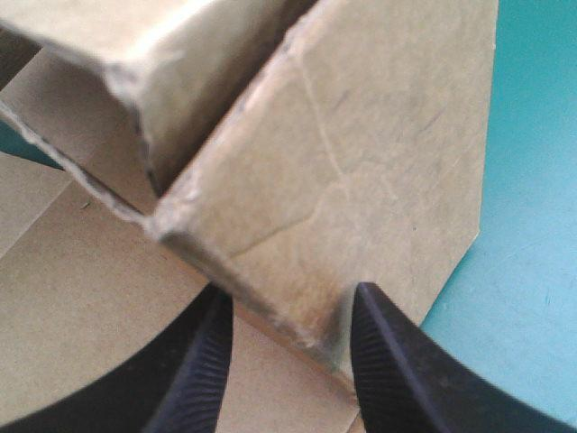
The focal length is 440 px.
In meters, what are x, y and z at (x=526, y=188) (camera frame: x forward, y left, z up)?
(0.250, -0.133, 0.004)

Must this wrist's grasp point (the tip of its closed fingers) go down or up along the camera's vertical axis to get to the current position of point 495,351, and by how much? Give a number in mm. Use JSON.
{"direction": "down", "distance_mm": 43}

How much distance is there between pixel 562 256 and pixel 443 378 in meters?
0.190

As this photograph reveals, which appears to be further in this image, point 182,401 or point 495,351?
point 495,351

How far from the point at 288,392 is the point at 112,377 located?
17.3 cm

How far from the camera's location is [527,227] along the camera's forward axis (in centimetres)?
24.0

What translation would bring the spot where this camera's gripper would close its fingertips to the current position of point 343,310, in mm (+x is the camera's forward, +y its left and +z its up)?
(9, -15, -2)

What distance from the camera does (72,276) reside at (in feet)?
0.975

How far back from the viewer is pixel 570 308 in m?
0.216

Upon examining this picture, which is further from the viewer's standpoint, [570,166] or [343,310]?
[570,166]

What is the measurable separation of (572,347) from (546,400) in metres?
0.027

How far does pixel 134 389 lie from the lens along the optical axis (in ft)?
0.229

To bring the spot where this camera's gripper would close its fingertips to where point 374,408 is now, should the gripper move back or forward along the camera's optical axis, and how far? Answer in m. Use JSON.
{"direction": "back", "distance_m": 0.026}

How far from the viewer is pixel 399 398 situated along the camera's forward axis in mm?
78

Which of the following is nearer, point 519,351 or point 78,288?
point 519,351

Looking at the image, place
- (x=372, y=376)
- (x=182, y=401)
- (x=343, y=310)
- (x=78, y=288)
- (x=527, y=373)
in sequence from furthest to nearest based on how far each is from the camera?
(x=78, y=288), (x=527, y=373), (x=343, y=310), (x=372, y=376), (x=182, y=401)

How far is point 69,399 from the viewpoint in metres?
0.067

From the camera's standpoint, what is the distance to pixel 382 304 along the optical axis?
0.103 meters

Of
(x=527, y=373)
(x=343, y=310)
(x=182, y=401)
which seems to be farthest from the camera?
(x=527, y=373)

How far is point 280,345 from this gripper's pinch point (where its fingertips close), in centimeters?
12.7

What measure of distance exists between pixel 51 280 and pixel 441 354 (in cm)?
28.6

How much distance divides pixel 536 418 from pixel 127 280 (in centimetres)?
26.1

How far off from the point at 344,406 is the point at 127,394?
0.576 feet

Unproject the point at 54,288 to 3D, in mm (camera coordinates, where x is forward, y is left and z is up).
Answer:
(297, 154, -61)

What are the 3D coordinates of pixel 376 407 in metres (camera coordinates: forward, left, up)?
(0.094, -0.019, -0.045)

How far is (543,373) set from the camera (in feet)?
0.677

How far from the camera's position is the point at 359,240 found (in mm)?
123
